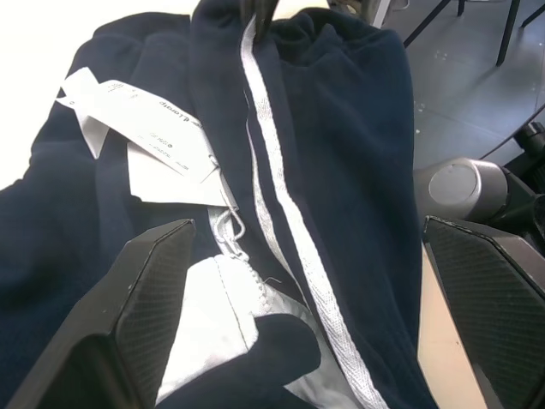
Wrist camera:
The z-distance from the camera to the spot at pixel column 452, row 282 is 89 millimetres.
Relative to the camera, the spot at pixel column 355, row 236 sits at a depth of 195 millimetres.
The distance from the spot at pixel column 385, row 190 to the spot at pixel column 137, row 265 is 170 millimetres.
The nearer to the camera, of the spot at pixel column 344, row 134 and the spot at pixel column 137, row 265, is the spot at pixel column 137, row 265.
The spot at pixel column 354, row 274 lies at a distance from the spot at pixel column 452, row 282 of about 94 millimetres.
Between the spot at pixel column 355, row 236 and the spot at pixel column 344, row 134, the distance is 66 millimetres.
